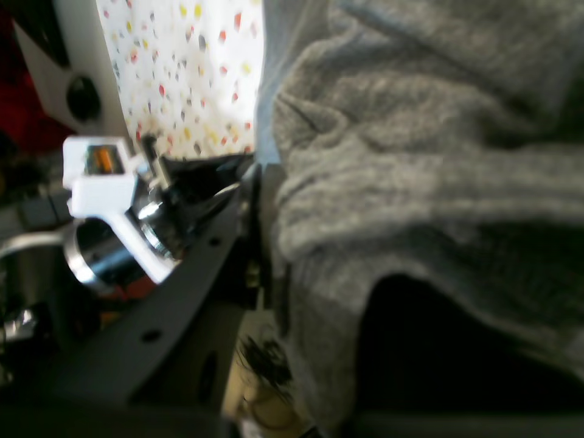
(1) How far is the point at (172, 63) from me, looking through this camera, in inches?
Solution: Approximately 12.9 inches
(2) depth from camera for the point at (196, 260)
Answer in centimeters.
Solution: Approximately 7.8 centimeters
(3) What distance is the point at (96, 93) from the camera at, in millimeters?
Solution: Approximately 523 millimeters
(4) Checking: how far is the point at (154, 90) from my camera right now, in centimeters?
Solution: Approximately 37.7 centimeters
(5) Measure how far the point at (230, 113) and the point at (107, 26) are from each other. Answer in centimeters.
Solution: Approximately 25.3 centimeters
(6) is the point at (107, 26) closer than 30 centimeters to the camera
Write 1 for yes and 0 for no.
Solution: 0
